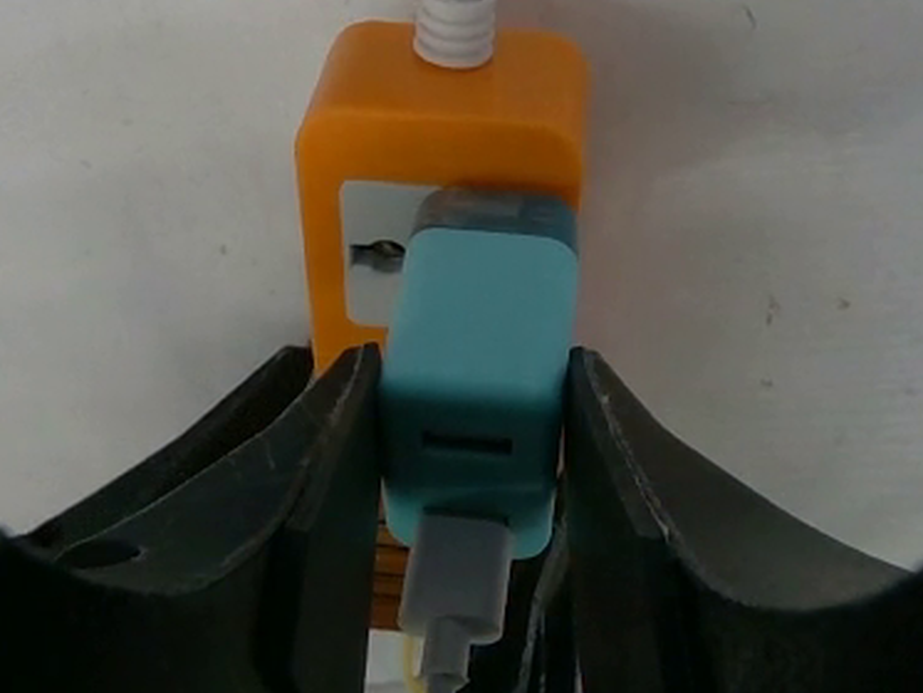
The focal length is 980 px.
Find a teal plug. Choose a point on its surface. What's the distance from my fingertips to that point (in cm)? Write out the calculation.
Where the fingertips would meet: pixel (473, 373), depth ≈ 14.9 cm
Teal plug: pixel (481, 325), depth ≈ 13.9 cm
Ahead = object depth - fingertip depth = 13.9 - 14.9 = -1.0 cm
Right of the fingertips ≈ 0.1 cm
Down from the fingertips ≈ -0.8 cm
Straight-line distance = √(ahead² + right² + down²) = √((-1.0)² + 0.1² + (-0.8)²) = 1.3 cm
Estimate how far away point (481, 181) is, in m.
0.162
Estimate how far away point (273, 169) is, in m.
0.237
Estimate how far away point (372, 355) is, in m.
0.142
